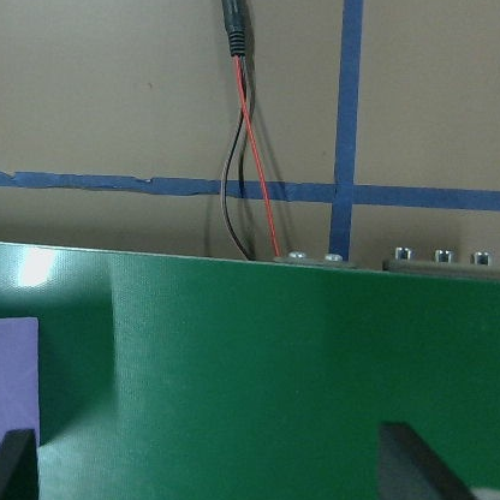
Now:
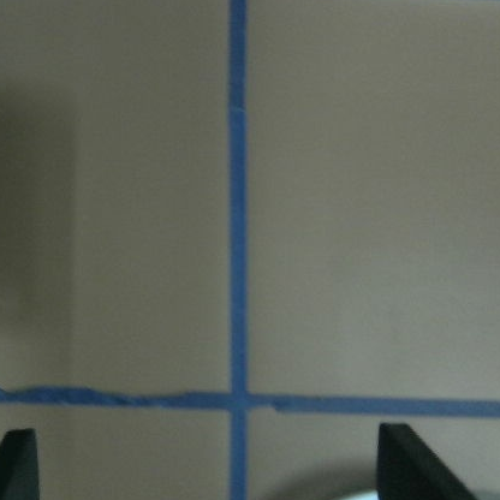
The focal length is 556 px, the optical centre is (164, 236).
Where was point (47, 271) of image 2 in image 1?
out of view
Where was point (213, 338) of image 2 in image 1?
out of view
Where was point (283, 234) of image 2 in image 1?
out of view
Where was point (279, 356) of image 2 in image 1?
out of view
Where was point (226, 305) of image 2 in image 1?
out of view
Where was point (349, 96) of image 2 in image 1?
out of view
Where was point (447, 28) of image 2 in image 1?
out of view
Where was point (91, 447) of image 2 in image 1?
out of view
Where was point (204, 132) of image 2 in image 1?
out of view
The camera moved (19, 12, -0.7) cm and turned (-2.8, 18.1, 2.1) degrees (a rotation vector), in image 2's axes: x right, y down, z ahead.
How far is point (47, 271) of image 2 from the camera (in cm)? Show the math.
Match in image 1: out of view, so can't triangulate
Depth ≈ 31.3 cm
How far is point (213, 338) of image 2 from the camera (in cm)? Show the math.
Match in image 1: out of view, so can't triangulate
Depth ≈ 31.6 cm
